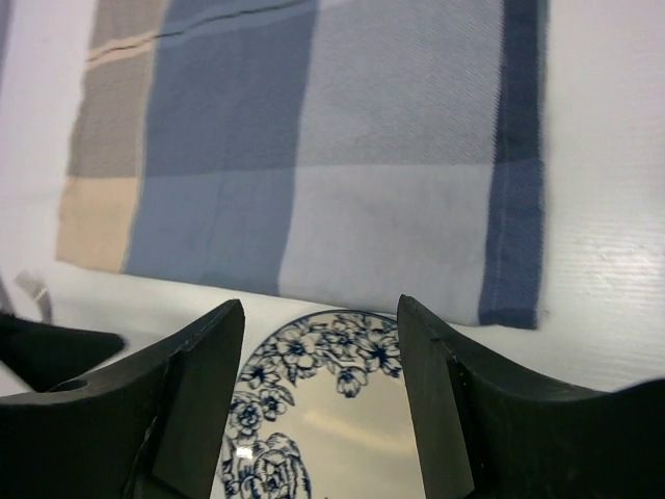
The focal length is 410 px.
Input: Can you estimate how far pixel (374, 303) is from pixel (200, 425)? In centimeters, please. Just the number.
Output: 20.0
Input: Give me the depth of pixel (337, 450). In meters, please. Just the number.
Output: 0.288
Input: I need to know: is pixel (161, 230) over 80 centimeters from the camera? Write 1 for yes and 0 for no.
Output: 0
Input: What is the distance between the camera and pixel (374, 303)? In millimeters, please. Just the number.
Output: 290
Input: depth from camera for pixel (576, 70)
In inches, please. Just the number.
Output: 9.7
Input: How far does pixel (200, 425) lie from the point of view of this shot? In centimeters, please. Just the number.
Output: 10.0
